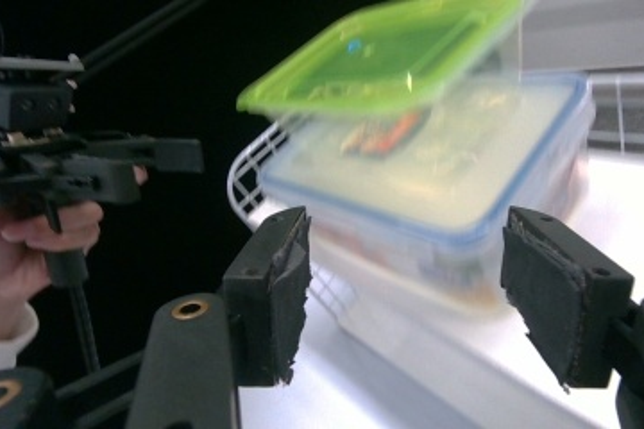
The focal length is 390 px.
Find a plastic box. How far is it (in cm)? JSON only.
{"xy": [406, 204], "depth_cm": 18.3}
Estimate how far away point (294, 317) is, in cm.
8.4
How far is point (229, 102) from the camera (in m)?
1.15
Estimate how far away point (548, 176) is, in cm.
17.4
